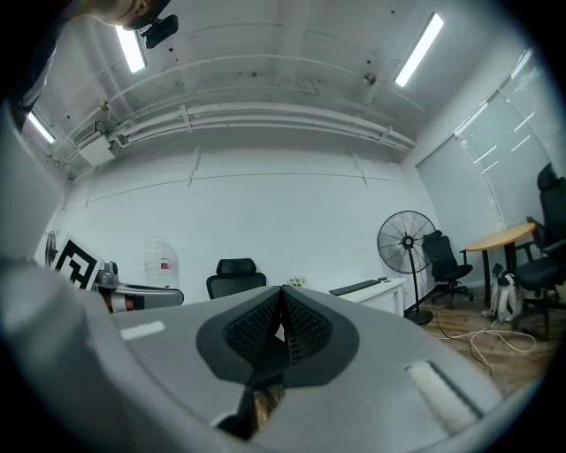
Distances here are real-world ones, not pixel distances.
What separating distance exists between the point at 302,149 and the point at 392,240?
174.9 cm

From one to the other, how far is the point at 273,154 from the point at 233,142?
0.661 metres

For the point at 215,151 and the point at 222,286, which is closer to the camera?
the point at 222,286

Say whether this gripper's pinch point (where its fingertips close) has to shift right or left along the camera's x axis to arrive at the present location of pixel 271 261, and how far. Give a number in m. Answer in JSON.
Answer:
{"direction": "left", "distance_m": 0.122}

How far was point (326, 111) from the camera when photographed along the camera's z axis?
4.374 ft

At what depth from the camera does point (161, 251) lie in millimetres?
993

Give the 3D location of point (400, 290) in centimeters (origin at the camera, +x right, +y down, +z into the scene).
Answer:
(90.4, 52.5, 78.0)

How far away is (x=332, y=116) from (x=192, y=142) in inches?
81.49

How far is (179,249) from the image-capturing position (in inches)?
46.65

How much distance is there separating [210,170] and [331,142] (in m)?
1.922

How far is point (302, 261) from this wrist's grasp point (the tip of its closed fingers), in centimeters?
127.2

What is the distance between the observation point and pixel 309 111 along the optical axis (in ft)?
4.337

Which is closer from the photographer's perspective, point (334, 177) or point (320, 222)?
point (320, 222)

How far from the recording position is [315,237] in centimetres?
141.5

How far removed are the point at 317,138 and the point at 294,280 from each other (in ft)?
7.047

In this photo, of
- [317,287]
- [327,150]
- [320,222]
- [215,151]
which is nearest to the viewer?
[317,287]

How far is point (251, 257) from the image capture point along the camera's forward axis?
4.162 ft

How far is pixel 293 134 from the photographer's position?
193.0cm

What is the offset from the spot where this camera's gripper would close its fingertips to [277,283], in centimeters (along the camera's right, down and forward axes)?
(-5.9, 52.8, 111.5)

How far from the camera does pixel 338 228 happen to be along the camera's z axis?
58.43 inches

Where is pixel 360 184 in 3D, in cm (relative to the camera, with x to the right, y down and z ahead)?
(111.1, -56.8, 175.4)

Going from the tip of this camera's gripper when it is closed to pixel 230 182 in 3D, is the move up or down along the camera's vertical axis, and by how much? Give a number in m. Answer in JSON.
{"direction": "up", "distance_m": 0.540}

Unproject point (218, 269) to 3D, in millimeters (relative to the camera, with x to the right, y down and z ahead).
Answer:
(-548, 387, 1024)

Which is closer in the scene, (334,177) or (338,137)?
(334,177)

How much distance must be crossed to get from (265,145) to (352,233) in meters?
1.674

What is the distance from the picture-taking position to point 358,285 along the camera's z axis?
0.942 meters

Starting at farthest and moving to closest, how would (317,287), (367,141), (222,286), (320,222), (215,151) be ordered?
(367,141)
(215,151)
(320,222)
(317,287)
(222,286)
